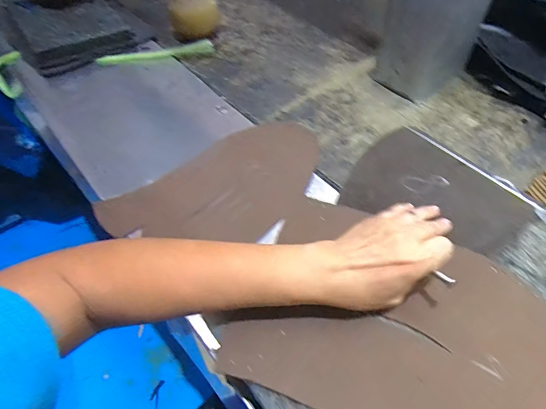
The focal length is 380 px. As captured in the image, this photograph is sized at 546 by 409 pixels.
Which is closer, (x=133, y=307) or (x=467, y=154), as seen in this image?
(x=133, y=307)

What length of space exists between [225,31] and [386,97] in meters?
0.37

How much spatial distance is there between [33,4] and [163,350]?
949 millimetres

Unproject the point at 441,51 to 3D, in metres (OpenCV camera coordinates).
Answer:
(0.259, -0.236, 0.571)

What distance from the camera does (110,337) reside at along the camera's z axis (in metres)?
1.14

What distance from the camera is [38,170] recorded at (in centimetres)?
145.1

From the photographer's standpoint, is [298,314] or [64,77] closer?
[298,314]

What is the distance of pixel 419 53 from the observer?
0.58m

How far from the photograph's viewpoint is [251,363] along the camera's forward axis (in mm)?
303

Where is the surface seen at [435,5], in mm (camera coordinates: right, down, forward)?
(228, -280, 521)

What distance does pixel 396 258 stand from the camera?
0.947 ft

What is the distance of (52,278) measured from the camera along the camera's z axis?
0.928 ft

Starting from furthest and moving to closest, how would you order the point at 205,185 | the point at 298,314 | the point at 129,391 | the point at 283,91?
1. the point at 129,391
2. the point at 283,91
3. the point at 205,185
4. the point at 298,314

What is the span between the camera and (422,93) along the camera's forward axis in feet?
2.10

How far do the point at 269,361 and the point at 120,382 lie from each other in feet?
3.21

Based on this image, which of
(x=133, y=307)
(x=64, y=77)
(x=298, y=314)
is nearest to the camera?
(x=133, y=307)

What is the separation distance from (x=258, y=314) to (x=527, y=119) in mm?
555

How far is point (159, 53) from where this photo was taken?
2.508 ft

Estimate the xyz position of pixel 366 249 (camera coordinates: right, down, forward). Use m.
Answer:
(0.075, 0.036, 0.298)

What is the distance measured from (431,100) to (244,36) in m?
0.41

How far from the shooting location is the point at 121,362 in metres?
1.13

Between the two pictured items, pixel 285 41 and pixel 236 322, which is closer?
pixel 236 322

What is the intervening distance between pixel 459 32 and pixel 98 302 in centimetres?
59.8
